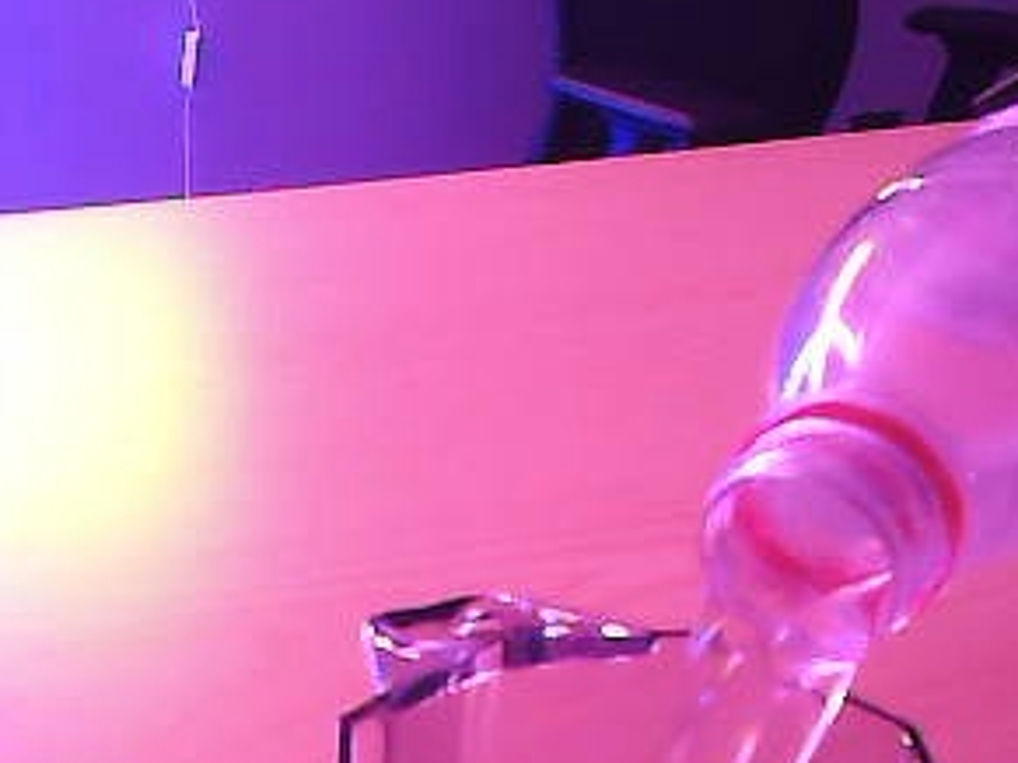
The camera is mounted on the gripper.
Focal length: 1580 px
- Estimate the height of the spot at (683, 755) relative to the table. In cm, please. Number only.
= 8.6
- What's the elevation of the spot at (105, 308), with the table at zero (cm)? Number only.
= 0.0
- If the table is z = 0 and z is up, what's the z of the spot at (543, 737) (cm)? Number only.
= 8.7
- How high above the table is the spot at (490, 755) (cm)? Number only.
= 8.5
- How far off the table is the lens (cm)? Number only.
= 22.9
